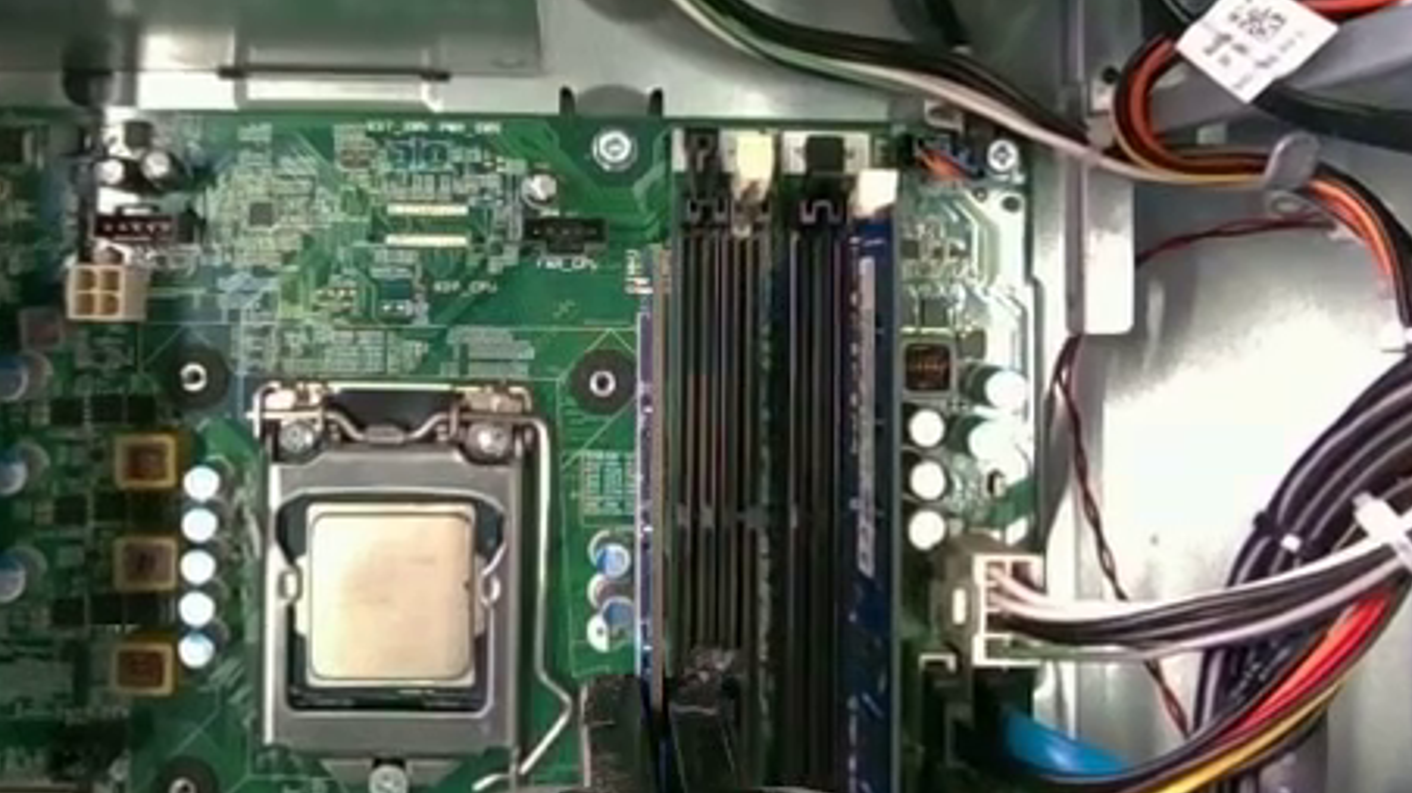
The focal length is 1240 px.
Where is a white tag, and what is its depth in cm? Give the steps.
Position in the image: (1254, 35)
Edges: (1215, 0), (1290, 70)
Size in pixels = sqrt((1290 - 1215)**2 + (70 - 0)**2) = 103 px
Real size ~ 1.4 cm
Depth = focal length * real size / size in pixels = 1240 * 1.4 / 103 = 16.9 cm
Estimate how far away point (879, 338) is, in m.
0.205
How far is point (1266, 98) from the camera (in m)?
0.172
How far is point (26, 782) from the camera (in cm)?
22.2
